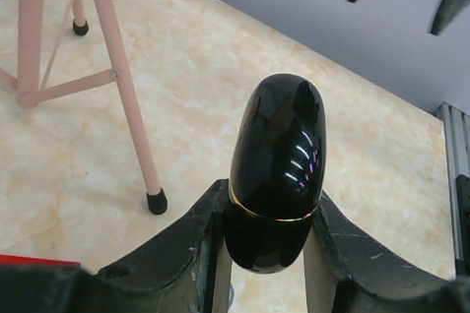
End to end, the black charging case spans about 2.1 in.
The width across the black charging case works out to 0.9 in.
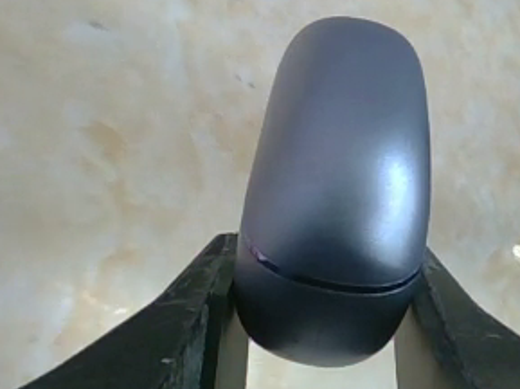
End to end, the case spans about 2.1 in.
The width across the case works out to 1.0 in.
